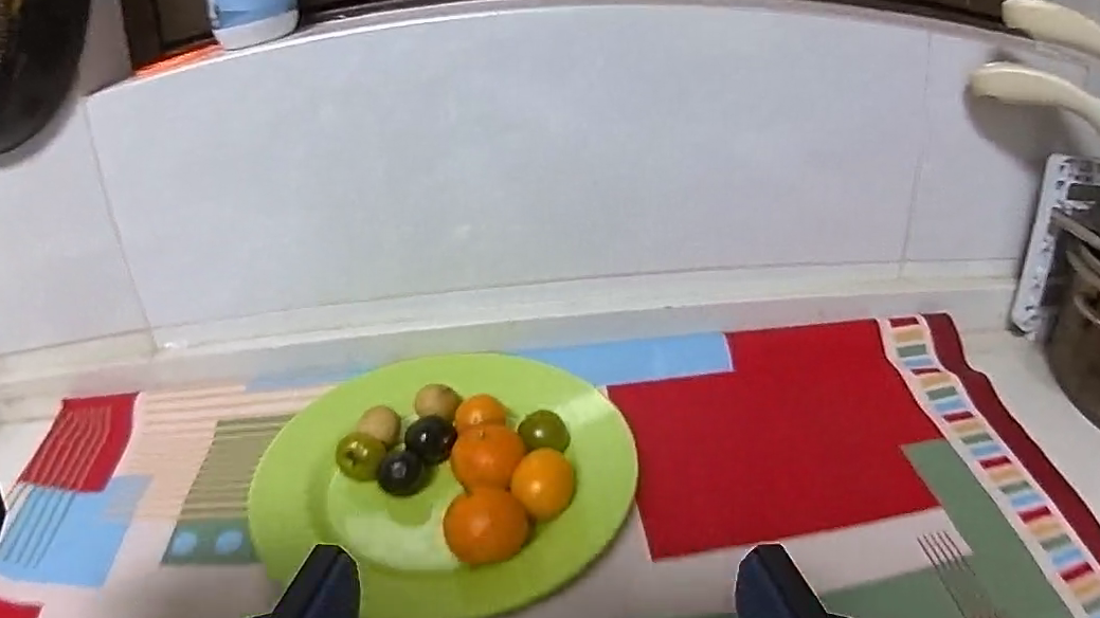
Which object has the greater depth, the orange fruit at pixel (x=487, y=524) or the green fruit at pixel (x=540, y=429)? -> The green fruit.
What would you say the width of the orange fruit at pixel (x=487, y=524) is? Use centimeters. -> 4.0 centimetres.
I want to know how far the green plate at pixel (x=305, y=505) is from the camera. Use centimeters. -> 34.4 centimetres.
